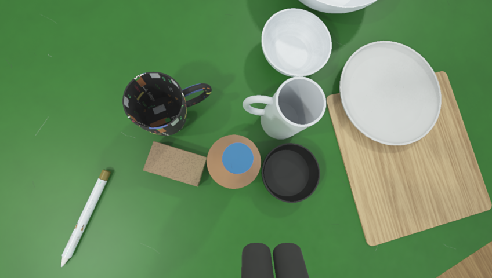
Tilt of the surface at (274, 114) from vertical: 0°
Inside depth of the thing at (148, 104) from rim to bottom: 8 centimetres
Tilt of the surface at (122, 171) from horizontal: 0°
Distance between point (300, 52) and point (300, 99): 11 centimetres
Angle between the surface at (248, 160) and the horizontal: 0°
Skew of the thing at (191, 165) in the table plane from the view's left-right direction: 17°
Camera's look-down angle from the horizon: 79°
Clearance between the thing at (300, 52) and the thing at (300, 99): 3 centimetres
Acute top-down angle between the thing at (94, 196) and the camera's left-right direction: 69°
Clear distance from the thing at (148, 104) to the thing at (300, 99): 5 centimetres
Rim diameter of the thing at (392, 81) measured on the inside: 18 centimetres
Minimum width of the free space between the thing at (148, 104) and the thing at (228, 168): 6 centimetres
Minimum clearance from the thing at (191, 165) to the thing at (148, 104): 1 centimetre
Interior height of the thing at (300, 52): 4 centimetres
